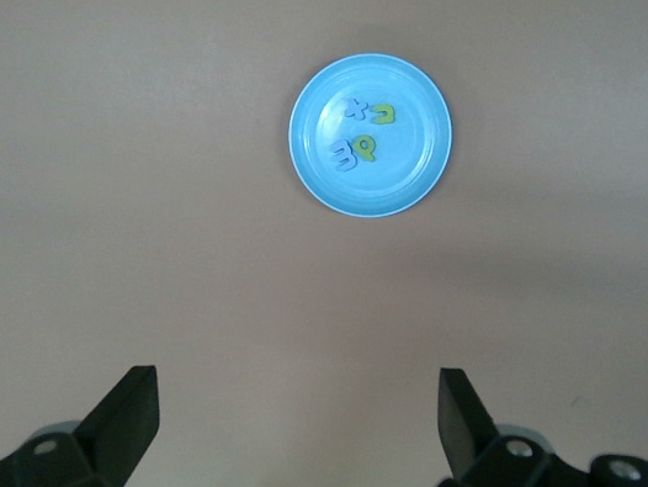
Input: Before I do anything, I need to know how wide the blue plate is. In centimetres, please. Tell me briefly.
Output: Edge to edge, the blue plate spans 19.9 cm.
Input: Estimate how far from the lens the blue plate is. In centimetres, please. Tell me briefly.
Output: The range from the camera to the blue plate is 60.2 cm.
